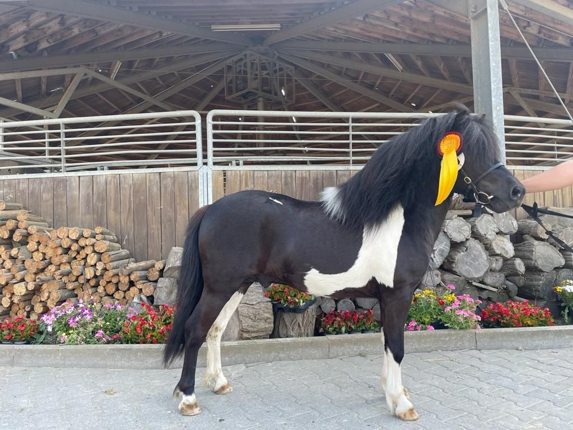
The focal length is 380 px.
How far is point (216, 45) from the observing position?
27.7ft

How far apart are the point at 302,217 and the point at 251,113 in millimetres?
2569

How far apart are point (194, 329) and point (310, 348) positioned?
1473 mm

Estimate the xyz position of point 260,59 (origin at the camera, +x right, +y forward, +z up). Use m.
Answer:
(-0.63, 9.28, 3.80)

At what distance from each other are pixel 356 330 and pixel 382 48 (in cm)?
586

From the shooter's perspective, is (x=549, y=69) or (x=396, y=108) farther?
(x=396, y=108)

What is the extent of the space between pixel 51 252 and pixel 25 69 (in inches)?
197

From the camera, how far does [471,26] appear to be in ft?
17.0

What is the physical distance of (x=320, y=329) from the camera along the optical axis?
425 cm

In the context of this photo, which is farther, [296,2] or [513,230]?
[296,2]

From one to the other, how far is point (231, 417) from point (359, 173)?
6.51 ft

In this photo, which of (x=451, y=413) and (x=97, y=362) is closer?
(x=451, y=413)

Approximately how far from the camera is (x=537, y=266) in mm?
4930

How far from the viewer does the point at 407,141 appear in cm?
269

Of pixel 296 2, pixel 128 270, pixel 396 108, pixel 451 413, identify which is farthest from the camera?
pixel 396 108

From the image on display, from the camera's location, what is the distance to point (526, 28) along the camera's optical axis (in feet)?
21.3

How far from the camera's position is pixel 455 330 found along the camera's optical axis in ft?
13.1

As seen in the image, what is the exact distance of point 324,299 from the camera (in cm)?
441

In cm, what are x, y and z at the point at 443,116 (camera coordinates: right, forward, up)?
(112, 270, 70)

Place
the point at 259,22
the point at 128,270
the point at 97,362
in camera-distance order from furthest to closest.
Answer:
the point at 259,22, the point at 128,270, the point at 97,362

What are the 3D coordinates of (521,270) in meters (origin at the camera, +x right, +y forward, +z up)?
(2.99, 4.80, -0.70)

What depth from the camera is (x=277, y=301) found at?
4.12 metres

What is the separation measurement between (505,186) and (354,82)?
8.59 m
